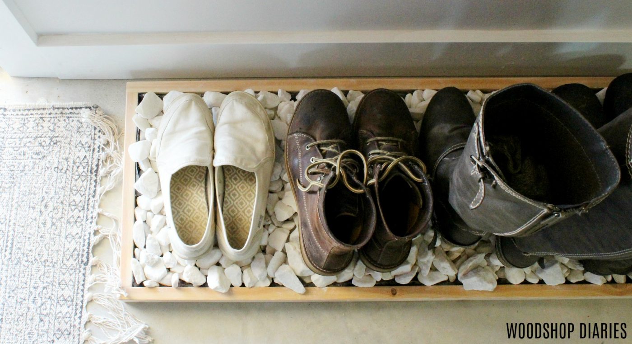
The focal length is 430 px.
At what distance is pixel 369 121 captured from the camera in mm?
1004

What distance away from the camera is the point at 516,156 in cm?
88

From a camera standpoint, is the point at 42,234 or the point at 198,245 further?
the point at 42,234

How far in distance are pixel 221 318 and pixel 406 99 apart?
2.33 feet

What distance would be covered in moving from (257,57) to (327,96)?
0.65 ft

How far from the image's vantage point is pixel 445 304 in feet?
3.43

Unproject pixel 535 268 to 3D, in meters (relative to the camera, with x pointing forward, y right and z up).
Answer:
(1.01, 0.52, -0.23)

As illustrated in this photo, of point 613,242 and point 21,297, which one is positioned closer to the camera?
point 613,242

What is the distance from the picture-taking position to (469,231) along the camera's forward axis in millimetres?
881

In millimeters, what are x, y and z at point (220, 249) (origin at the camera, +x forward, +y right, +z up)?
(959, -214, -175)

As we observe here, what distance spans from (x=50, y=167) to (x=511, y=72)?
122 centimetres

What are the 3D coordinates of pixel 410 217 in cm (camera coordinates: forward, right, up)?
(85, 19, -9)

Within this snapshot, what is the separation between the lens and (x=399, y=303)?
1046 mm

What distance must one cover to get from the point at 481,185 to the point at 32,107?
1114 millimetres

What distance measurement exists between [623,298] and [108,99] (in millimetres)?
1389

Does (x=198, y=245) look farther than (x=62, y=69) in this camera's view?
No

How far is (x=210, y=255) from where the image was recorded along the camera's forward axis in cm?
97

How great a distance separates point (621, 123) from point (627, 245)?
0.21 m

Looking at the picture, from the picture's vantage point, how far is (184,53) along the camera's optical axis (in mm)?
1028

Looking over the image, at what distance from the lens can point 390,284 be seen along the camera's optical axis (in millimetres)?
986

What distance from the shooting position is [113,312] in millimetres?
1020
